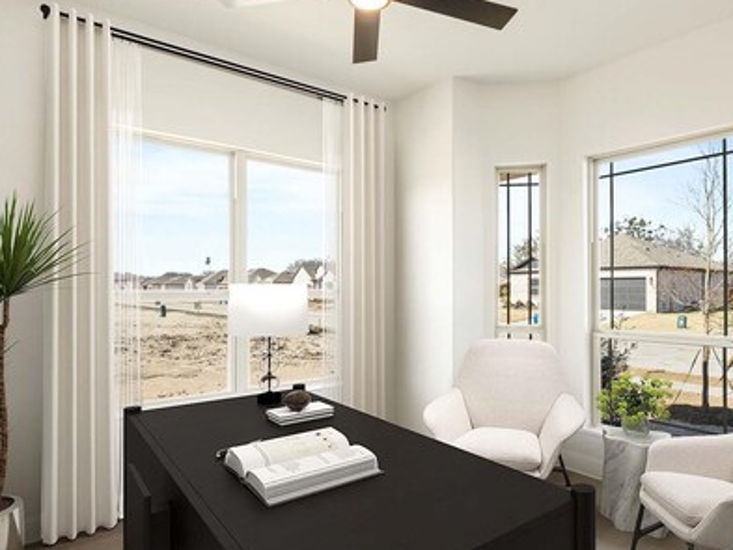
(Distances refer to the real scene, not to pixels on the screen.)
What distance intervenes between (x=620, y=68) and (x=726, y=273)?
1.50m

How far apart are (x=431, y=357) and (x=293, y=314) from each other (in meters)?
1.82

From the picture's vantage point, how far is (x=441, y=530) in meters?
1.05

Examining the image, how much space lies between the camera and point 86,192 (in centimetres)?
275

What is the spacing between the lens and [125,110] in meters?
2.90

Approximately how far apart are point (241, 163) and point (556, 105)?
7.61 feet

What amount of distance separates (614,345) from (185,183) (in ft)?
10.1

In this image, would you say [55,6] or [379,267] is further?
[379,267]

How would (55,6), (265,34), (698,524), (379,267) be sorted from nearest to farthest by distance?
(698,524), (55,6), (265,34), (379,267)

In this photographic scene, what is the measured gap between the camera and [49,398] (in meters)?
2.62

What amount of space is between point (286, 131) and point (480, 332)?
2.03 metres

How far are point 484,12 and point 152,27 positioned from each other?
2.14 meters

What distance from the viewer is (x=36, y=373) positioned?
2.72 meters

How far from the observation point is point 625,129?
330 cm

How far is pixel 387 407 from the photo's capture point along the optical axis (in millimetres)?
4010

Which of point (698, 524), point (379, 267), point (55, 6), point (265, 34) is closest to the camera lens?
point (698, 524)

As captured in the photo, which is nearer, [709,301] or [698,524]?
[698,524]

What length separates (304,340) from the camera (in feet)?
12.5

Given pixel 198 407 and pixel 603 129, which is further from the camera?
pixel 603 129

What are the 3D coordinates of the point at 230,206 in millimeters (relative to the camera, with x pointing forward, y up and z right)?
(3488, 465, -910)

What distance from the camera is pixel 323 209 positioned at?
3756 mm

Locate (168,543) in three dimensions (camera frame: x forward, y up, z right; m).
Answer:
(1.37, -0.72, -0.52)

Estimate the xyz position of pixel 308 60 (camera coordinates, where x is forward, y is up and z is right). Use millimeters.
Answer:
(3487, 1453, -383)
